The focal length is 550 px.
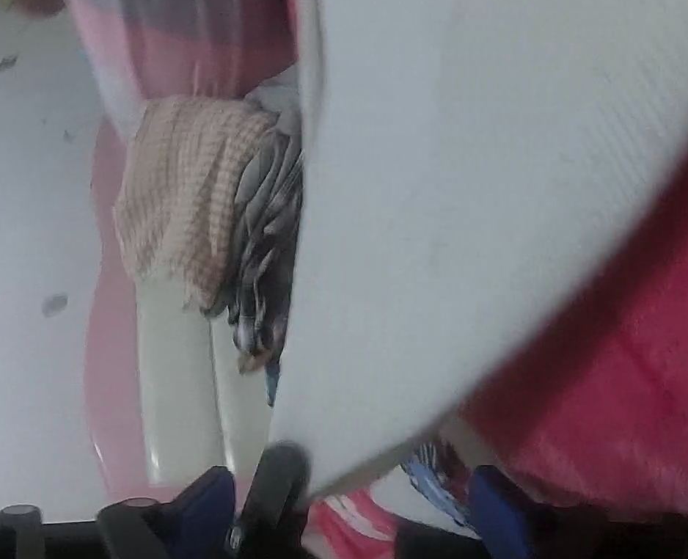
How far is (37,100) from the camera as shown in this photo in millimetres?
1748

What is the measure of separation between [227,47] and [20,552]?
66.1 centimetres

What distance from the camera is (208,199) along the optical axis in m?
0.580

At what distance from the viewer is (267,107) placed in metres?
0.586

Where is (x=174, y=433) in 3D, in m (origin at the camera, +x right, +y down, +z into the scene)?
(-0.380, 0.333, 1.140)

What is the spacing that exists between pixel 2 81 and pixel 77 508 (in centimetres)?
169.1

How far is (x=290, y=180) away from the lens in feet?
1.712

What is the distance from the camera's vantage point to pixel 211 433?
1.134 metres

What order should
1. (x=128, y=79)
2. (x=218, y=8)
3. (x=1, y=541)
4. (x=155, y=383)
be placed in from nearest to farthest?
(x=1, y=541) → (x=218, y=8) → (x=128, y=79) → (x=155, y=383)

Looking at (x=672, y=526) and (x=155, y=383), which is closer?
(x=672, y=526)

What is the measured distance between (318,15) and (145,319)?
3.487ft

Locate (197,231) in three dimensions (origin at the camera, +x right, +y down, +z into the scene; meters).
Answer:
(-0.154, -0.053, 0.566)

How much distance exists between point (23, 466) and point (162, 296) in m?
0.588

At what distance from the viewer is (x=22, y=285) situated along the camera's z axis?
55.39 inches

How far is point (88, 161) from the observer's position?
5.270 ft

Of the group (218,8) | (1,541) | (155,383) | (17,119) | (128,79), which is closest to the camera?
(1,541)

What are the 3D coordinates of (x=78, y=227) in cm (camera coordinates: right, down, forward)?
(-78.5, -17.4, 149.2)

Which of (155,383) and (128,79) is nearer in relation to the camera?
(128,79)

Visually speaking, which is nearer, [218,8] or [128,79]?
[218,8]

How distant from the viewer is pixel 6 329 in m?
1.343

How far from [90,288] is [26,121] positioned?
0.820m

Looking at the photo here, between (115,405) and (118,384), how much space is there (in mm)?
52

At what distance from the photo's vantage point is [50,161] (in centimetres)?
161.3
